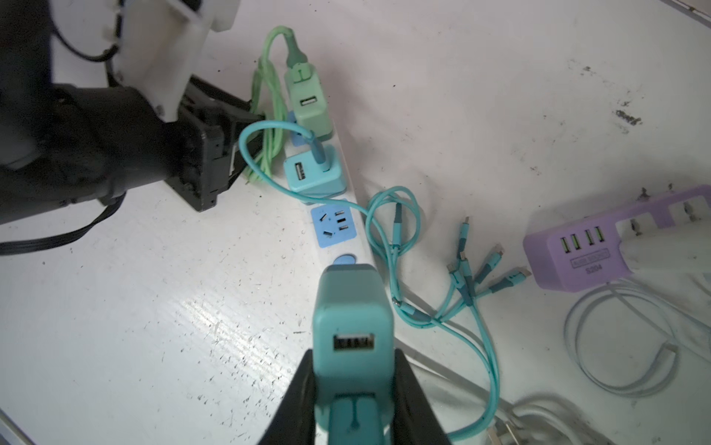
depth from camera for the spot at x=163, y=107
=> Around 152 mm
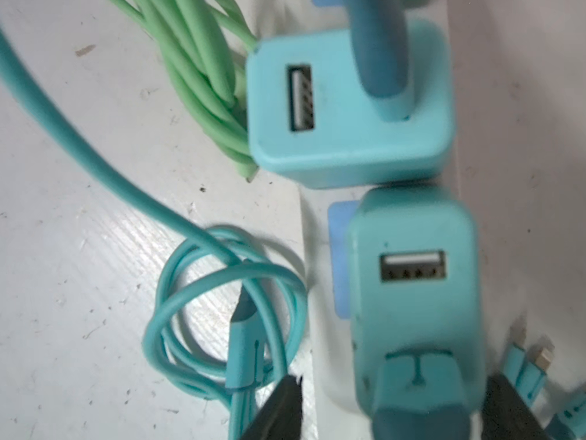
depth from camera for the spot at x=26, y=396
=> Around 191 mm
